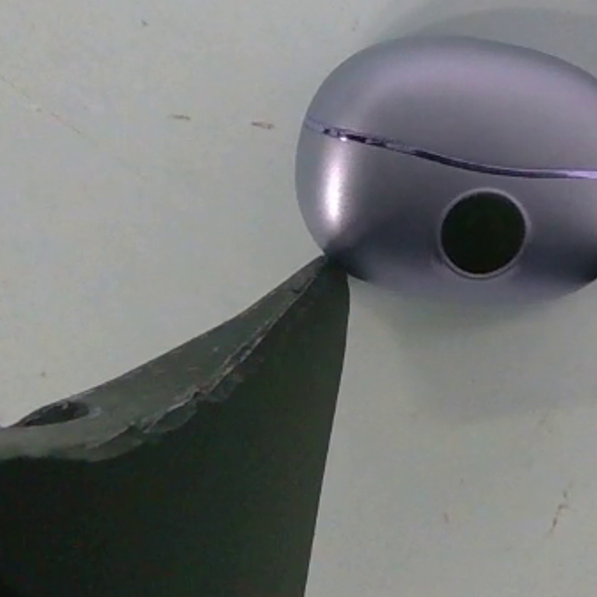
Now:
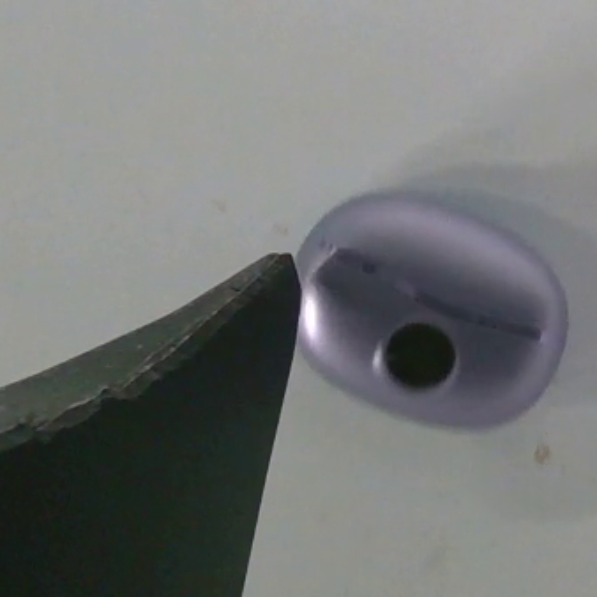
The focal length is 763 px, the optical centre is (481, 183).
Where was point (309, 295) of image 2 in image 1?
[334, 198]
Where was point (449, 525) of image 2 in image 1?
[549, 386]
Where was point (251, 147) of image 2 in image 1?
[200, 27]
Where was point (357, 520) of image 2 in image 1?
[450, 408]
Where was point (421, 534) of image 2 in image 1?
[521, 403]
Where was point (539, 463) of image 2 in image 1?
out of view
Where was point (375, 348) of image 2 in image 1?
[432, 233]
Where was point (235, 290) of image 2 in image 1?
on the gripper
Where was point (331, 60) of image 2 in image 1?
out of view
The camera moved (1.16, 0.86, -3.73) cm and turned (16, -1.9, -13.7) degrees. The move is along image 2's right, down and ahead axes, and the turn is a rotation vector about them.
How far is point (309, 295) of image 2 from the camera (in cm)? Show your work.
In image 1: (334, 198)
Lens distortion: small
Without the rotation = (334, 198) rotated by (-16, 1.9, 13.7) degrees = (329, 381)
Parallax in y = 381 - 295 = 86 px
Pixels from centre = 381 - 183 = 198 px
Depth = (focal length * move down - pixels from centre * move ahead) / parallax = (763 * 0.86 - 198 * (-3.73)) / 86 = (656.18 - (-738.54)) / 86 = 1394.72 / 86 = 16.2 cm
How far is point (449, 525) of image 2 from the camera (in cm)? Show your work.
In image 1: (549, 386)
Lens distortion: small
Without the rotation = (549, 386) rotated by (-16, 1.9, 13.7) degrees = (500, 654)
Parallax in y = 654 - 525 = 129 px
Pixels from centre = 654 - 183 = 471 px
Depth = (focal length * move down - pixels from centre * move ahead) / parallax = (763 * 0.86 - 471 * (-3.73)) / 129 = (656.18 - (-1756.83)) / 129 = 2413.01 / 129 = 18.7 cm
